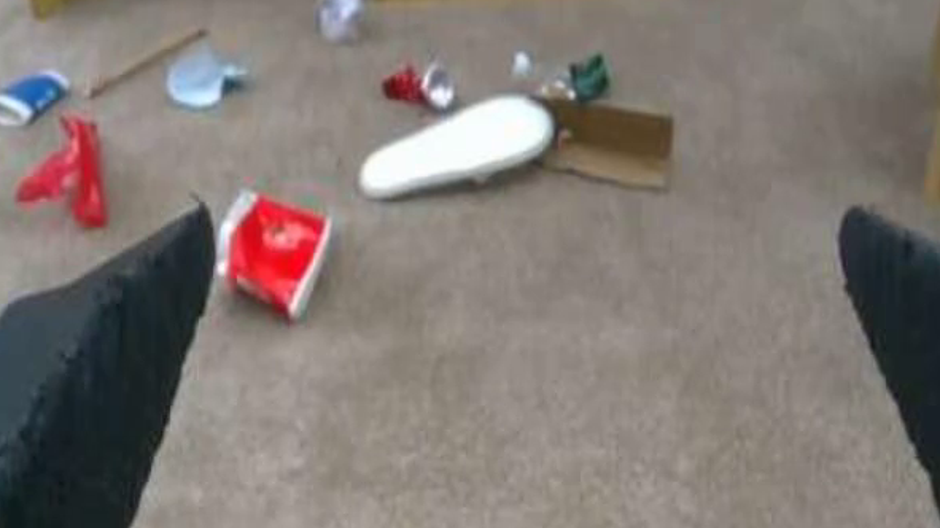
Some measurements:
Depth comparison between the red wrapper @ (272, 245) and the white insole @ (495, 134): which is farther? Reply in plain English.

The white insole is further.

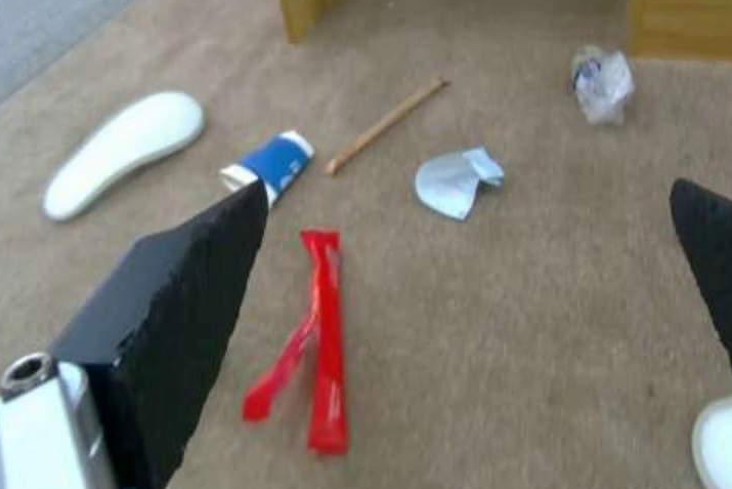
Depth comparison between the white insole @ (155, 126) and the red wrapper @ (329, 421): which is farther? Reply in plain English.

The white insole is further.

